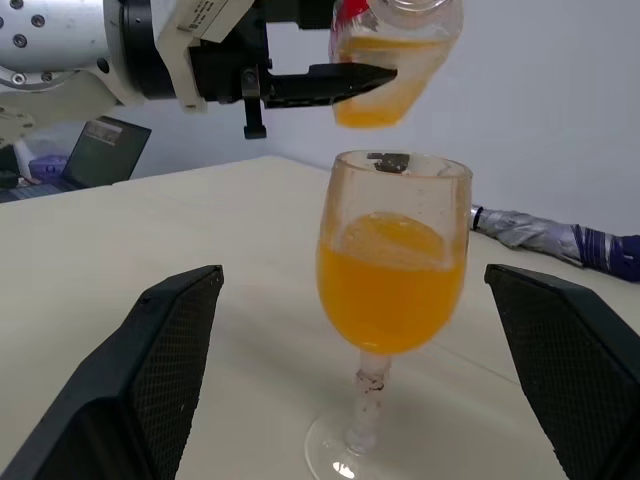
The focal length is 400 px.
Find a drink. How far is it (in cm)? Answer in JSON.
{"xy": [390, 279], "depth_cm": 17.8}
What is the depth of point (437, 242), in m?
0.179
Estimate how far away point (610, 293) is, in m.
0.437
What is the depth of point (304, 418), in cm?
25.7
